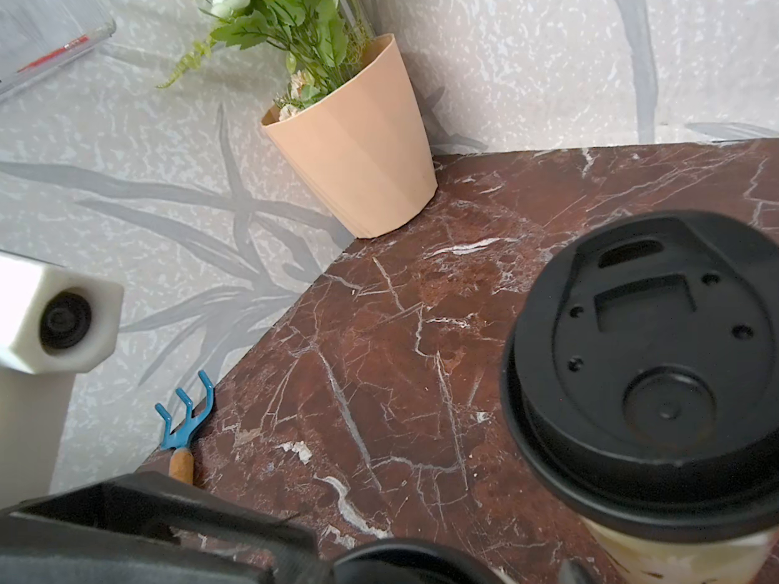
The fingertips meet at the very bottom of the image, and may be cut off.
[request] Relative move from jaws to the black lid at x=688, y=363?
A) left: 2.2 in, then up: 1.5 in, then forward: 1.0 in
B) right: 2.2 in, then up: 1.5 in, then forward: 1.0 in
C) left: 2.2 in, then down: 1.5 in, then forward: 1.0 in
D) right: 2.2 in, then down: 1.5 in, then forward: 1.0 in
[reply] B
